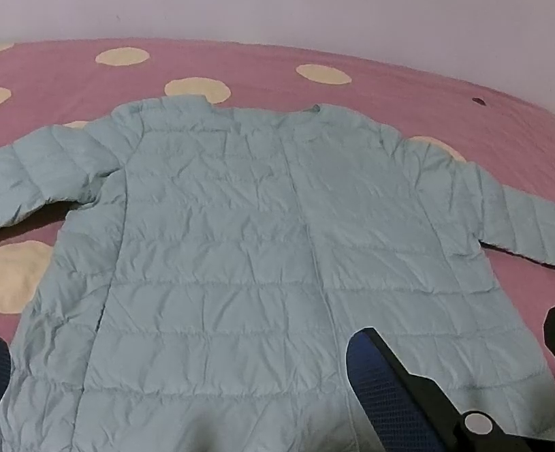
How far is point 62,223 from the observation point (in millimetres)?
373

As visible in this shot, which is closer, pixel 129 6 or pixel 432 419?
pixel 432 419

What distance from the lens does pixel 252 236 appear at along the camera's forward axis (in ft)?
1.241

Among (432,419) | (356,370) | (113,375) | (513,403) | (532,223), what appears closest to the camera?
(432,419)

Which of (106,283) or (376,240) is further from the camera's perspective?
(376,240)

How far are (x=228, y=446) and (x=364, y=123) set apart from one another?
1.582ft

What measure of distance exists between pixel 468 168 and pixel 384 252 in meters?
0.251

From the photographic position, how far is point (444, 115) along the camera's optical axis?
0.739 meters

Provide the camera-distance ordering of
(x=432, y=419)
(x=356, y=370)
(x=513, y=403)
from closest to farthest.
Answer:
1. (x=432, y=419)
2. (x=356, y=370)
3. (x=513, y=403)

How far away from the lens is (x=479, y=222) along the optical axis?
0.469m

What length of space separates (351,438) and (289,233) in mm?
198

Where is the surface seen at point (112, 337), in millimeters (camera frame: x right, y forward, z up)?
(-114, 273, -80)

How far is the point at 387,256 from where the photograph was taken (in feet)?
1.287

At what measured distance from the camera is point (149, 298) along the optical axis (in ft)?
1.003

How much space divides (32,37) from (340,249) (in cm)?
90.1

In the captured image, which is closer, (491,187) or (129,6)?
(491,187)

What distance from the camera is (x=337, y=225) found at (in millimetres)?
413

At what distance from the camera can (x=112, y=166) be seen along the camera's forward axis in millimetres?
422

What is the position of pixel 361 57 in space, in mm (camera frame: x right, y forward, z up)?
(209, 908, 381)

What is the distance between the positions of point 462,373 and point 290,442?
0.156 metres

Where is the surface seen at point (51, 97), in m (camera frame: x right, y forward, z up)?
(-0.357, 0.584, 0.213)

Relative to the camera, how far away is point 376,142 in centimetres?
56.1

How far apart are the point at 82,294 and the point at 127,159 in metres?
0.197
